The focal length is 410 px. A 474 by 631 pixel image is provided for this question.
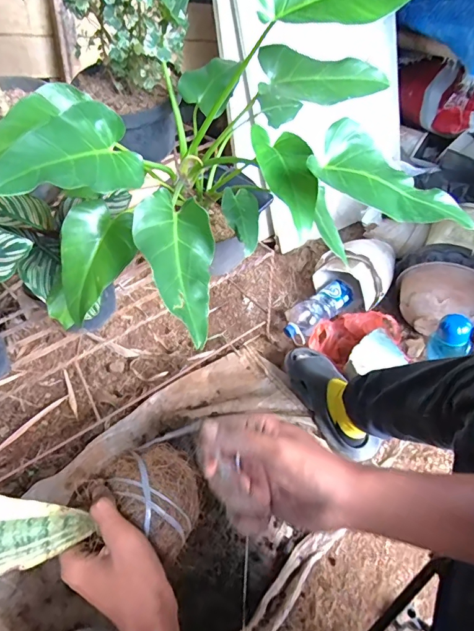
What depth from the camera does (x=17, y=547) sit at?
1.075 ft

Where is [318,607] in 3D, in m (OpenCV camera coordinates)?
(0.132, 0.483, 0.724)

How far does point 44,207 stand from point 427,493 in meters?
0.665

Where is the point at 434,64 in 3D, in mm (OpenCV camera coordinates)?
(694, -889, 1442)

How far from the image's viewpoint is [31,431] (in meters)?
0.988

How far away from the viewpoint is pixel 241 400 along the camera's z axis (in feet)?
3.311

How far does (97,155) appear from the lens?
47.4cm

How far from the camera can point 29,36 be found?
1.040 metres

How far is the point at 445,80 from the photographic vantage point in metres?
1.501

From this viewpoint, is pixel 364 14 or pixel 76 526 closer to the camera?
pixel 76 526

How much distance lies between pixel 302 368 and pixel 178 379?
1.005ft

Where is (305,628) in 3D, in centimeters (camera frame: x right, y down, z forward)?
(10.7, 50.5, 70.7)

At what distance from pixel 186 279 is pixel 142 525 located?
0.269 metres

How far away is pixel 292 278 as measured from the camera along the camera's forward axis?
1.338 metres

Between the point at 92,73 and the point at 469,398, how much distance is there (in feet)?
2.975

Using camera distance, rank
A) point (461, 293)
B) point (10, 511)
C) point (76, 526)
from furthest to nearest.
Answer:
point (461, 293) > point (76, 526) > point (10, 511)

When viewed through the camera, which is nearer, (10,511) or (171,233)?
(10,511)

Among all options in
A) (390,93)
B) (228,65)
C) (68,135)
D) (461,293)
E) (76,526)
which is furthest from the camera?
(390,93)

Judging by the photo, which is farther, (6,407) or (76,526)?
(6,407)

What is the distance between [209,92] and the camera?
0.673 metres

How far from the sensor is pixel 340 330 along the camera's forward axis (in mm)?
1137

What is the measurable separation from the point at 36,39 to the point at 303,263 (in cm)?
102.7

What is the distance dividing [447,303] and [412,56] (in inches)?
39.11
